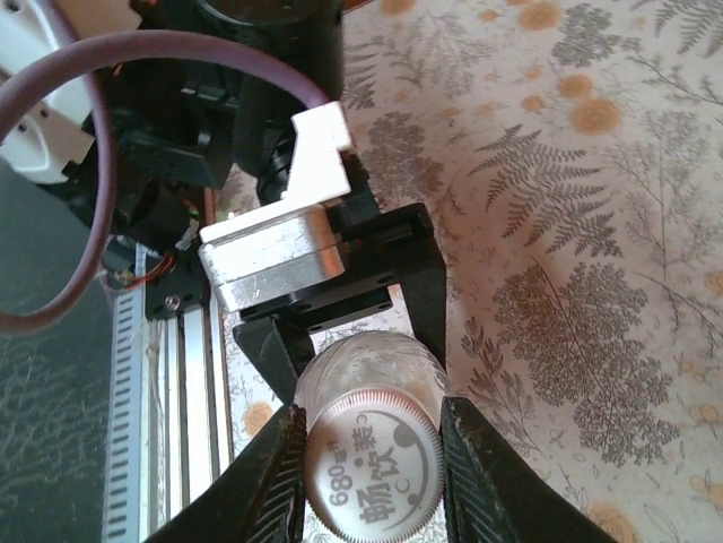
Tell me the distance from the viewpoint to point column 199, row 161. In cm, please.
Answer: Approximately 23.0 cm.
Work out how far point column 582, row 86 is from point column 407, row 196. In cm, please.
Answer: approx 19.1 cm
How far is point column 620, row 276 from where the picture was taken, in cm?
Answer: Approximately 32.7 cm.
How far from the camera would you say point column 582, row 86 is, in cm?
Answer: I'd estimate 40.4 cm.
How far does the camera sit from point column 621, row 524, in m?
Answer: Approximately 0.269 m.
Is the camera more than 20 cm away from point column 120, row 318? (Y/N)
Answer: Y
